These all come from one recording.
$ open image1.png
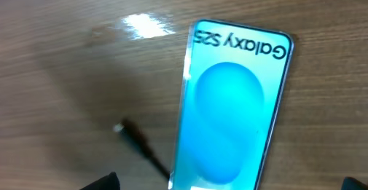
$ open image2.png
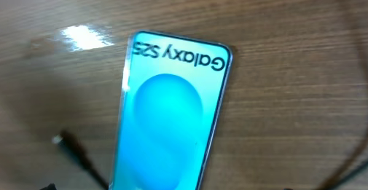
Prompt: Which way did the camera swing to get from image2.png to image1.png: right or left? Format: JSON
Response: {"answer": "left"}

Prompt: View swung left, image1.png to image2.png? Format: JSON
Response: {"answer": "no"}

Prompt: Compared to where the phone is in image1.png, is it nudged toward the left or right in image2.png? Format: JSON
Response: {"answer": "left"}

